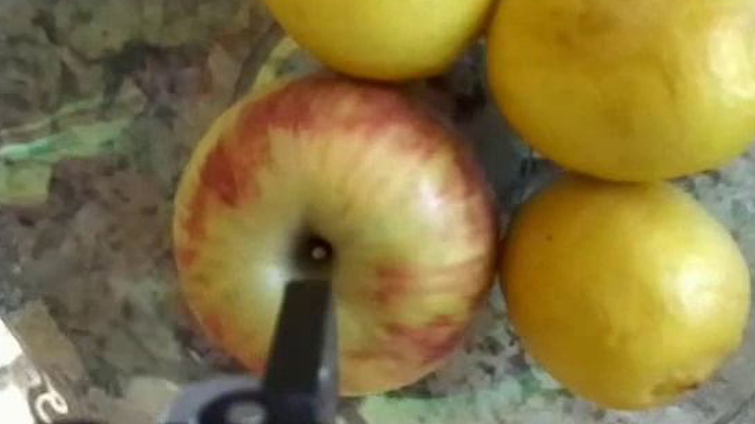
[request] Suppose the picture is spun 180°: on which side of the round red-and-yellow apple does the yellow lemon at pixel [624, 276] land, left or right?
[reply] left
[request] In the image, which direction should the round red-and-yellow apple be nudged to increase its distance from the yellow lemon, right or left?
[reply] left
